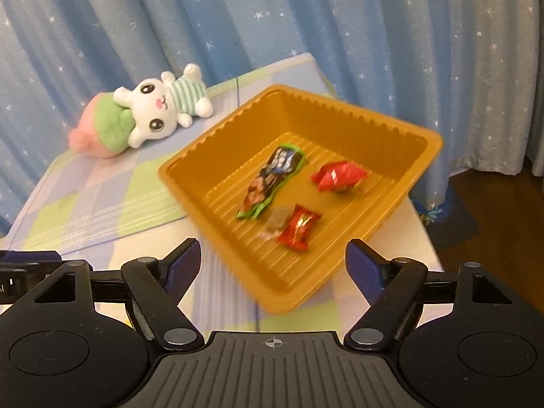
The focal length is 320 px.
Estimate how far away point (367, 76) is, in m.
0.868
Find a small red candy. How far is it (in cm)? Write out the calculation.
Pixel: (298, 227)
Edge pixels: (290, 249), (308, 209)
Apparent size = √((308 - 290)² + (249 - 209)²) = 44 px
True size ≈ 4.5 cm
Depth = focal length · true size / apparent size = 320 · 4.5 / 44 = 32.7 cm
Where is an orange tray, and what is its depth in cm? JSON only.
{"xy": [387, 150], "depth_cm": 32.0}
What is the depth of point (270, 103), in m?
0.449
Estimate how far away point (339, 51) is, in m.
0.832
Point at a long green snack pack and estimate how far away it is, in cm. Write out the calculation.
Pixel: (272, 180)
Edge pixels: (244, 219), (296, 147)
Apparent size = √((296 - 244)² + (219 - 147)²) = 89 px
True size ≈ 11.0 cm
Depth = focal length · true size / apparent size = 320 · 11.0 / 89 = 39.6 cm
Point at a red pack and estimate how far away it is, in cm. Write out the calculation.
Pixel: (338, 176)
Edge pixels: (337, 161), (341, 191)
Apparent size = √((341 - 337)² + (191 - 161)²) = 30 px
True size ≈ 3.1 cm
Depth = focal length · true size / apparent size = 320 · 3.1 / 30 = 33.1 cm
